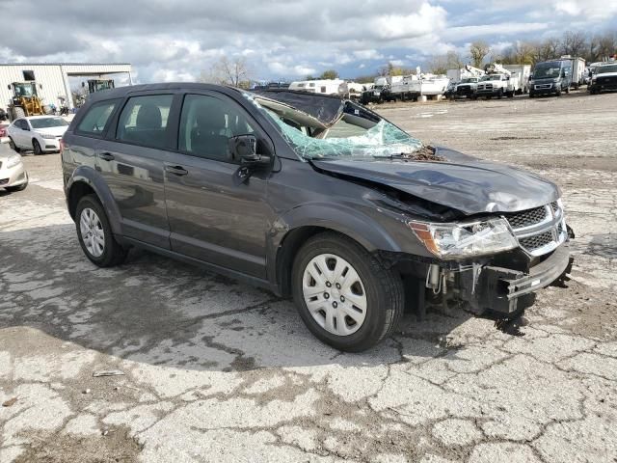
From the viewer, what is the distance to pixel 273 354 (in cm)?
352

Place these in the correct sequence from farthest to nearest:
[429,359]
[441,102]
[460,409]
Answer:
1. [441,102]
2. [429,359]
3. [460,409]

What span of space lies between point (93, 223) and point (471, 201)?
3973 millimetres

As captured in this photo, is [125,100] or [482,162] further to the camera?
[125,100]

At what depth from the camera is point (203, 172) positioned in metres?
4.05

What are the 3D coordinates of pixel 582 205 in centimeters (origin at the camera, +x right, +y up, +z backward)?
(357, 33, -681)

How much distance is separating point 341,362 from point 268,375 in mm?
480

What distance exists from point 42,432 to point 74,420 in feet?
0.54

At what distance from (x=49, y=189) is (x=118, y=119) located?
7178 mm

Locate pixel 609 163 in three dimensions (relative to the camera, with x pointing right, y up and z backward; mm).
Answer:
(5590, 1261, -9703)

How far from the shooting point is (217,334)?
3.87m

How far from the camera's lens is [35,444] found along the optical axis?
2.74 m

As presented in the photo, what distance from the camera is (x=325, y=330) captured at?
3.52 meters

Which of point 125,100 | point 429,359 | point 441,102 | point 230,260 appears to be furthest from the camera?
point 441,102

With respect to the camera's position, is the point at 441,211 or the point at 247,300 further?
the point at 247,300

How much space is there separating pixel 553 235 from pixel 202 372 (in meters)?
2.45

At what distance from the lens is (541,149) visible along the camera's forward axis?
12047 millimetres

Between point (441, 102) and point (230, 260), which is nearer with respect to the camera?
point (230, 260)

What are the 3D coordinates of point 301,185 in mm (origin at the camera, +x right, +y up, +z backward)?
(-48, 304, -3477)

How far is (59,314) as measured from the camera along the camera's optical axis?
4387 millimetres

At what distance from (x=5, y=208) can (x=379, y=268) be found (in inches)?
337

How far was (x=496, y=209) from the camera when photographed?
3.11 metres

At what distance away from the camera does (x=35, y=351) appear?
148 inches
